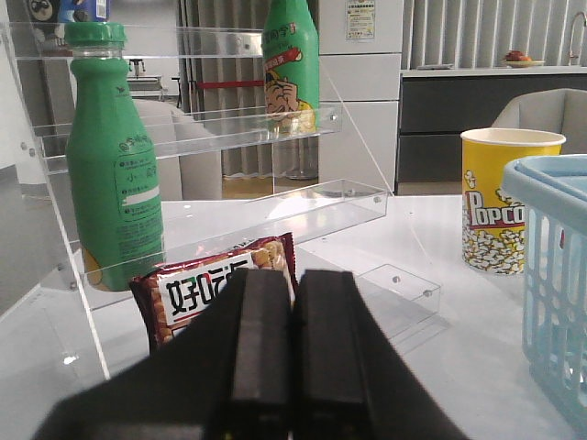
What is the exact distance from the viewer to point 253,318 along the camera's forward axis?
0.09 m

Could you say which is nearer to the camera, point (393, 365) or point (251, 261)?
point (393, 365)

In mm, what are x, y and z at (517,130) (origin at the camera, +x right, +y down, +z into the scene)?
(304, -94, 616)

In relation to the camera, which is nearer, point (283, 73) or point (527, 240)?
point (527, 240)

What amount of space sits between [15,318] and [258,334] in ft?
1.81

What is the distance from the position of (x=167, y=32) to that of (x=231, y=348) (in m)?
0.50

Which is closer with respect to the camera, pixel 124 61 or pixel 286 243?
pixel 124 61

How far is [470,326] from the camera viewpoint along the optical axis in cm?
48.3

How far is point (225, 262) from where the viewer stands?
1.184 ft

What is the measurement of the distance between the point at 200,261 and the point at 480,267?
1.345 feet

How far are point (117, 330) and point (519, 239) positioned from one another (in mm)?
491

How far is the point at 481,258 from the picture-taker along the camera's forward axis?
23.56 inches

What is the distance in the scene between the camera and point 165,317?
330 mm

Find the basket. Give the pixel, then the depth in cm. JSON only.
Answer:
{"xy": [555, 275], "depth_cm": 34.7}

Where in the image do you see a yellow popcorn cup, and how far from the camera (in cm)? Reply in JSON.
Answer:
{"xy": [504, 206], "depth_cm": 55.8}

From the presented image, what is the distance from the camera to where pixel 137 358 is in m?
0.44

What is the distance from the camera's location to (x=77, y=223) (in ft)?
1.18

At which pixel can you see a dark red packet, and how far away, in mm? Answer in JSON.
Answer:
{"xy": [206, 284], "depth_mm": 350}

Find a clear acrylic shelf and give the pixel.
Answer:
[211, 137]

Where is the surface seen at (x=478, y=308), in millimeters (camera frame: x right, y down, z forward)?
(211, 125, 519)

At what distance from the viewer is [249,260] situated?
1.229 ft
